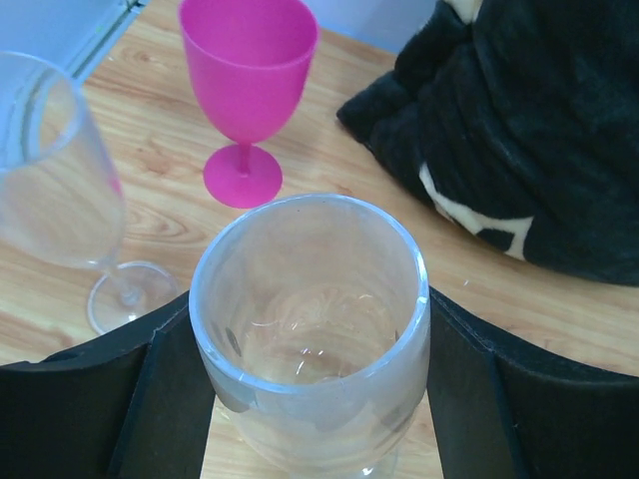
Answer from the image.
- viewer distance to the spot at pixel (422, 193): 37.5 cm
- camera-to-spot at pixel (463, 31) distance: 31.1 cm
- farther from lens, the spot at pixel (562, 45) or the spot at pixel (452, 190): The spot at pixel (452, 190)
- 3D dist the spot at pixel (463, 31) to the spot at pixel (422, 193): 13.9 cm
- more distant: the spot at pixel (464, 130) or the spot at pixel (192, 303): The spot at pixel (464, 130)
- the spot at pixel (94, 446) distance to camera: 6.5 cm
